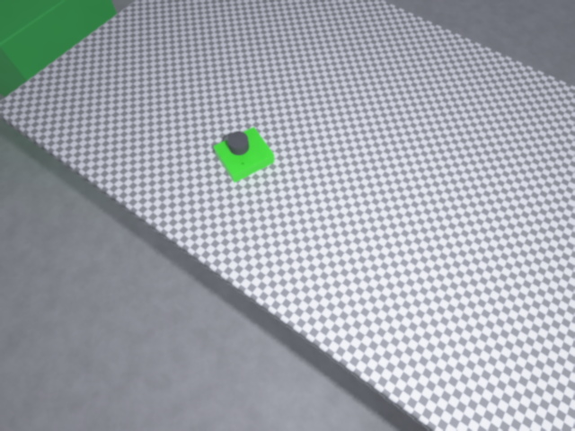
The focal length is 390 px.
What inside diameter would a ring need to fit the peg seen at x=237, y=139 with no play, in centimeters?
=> 3.0
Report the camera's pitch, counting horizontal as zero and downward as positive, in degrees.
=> 64
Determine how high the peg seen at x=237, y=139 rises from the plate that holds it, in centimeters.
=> 1.8
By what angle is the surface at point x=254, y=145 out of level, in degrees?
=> 0
